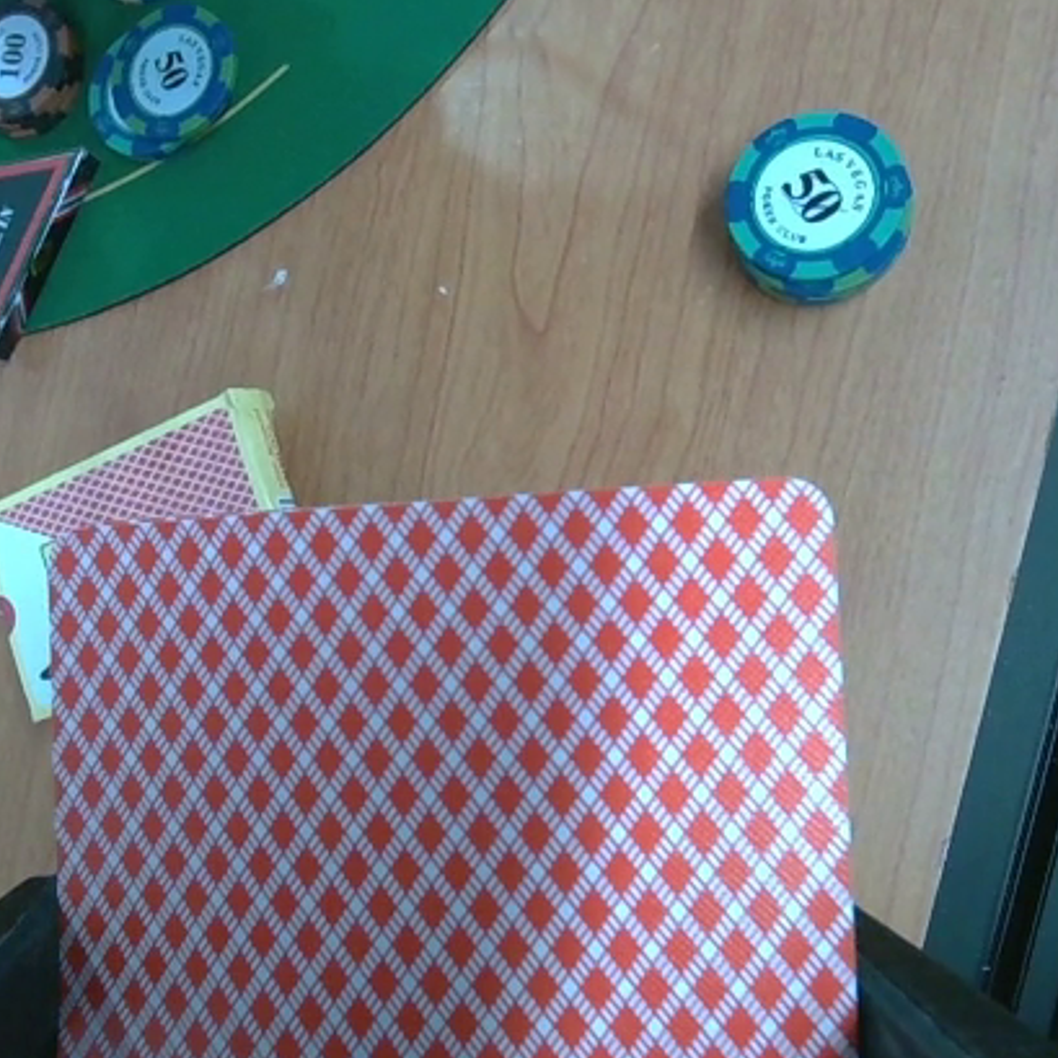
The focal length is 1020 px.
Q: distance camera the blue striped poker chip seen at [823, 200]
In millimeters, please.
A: 233
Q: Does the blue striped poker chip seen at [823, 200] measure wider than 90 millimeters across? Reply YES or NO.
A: NO
